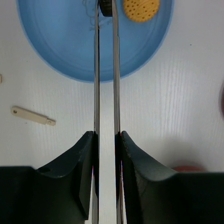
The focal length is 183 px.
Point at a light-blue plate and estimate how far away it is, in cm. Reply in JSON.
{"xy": [60, 41], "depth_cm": 26.1}
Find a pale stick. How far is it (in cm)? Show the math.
Pixel: (32, 116)
Endpoints: (11, 109), (55, 124)
Size in pixels = sqrt((55 - 11)^2 + (124 - 109)^2) = 46 px
Actual size: about 7.4 cm
Depth = focal length * actual size / size in pixels = 183 * 7.4 / 46 = 29.4 cm
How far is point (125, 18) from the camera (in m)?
0.253
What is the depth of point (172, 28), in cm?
26.3
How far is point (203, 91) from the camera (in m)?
0.290
